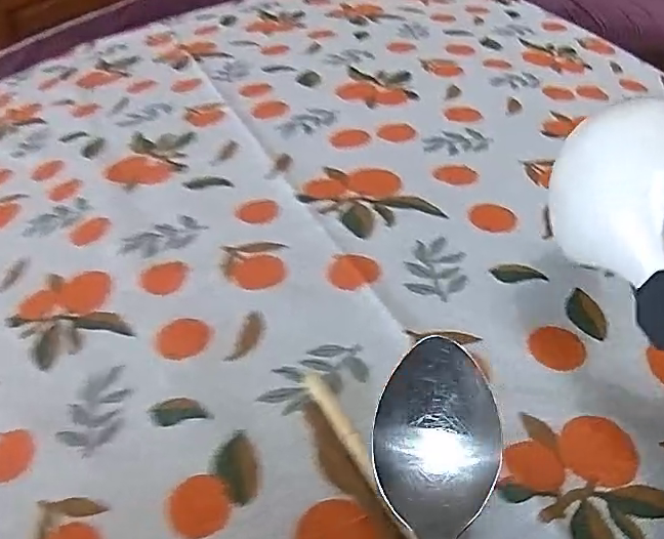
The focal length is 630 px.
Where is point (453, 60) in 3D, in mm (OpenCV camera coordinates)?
(76, -146, 411)

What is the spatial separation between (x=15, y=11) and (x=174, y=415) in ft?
3.56

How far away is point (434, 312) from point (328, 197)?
3.43 inches

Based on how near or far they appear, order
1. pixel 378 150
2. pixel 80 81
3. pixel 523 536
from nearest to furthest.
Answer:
pixel 523 536
pixel 378 150
pixel 80 81

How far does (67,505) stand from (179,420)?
0.155 feet

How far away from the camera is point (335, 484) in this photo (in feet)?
0.58

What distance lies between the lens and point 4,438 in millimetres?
203

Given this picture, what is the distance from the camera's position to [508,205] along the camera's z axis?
0.911 ft

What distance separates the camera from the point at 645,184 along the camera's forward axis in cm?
14.2

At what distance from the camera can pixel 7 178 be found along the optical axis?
1.146 ft

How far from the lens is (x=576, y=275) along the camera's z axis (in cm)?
24.0

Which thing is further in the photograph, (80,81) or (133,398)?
(80,81)

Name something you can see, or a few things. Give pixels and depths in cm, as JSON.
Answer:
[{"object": "chopsticks", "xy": [343, 430], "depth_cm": 18.9}, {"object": "orange-patterned tablecloth", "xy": [82, 278], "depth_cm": 26.5}, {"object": "white ladle", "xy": [620, 195], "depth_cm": 14.6}, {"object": "metal spoon", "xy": [438, 442], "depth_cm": 13.1}]

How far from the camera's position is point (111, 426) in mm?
202

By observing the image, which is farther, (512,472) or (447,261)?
(447,261)

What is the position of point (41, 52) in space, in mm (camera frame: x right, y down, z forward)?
(-471, -375, 907)

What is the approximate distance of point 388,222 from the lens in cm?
27.1

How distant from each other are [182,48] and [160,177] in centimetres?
20.4
